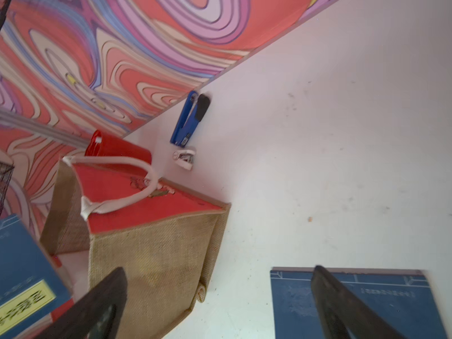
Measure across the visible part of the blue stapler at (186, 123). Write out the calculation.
True size ~ 14.6 cm
Opposite edges: (176, 144), (201, 94)
Size in pixels = sqrt((201 - 176)**2 + (144 - 94)**2) = 56 px
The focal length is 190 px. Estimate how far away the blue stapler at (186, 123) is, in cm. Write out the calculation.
Distance = focal length * true size / size in pixels = 190 * 14.6 / 56 = 49.5 cm
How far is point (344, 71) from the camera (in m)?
0.338
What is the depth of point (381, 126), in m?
0.285
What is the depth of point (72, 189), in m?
0.369
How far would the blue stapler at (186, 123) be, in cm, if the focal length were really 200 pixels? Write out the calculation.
Distance = focal length * true size / size in pixels = 200 * 14.6 / 56 = 52.1 cm
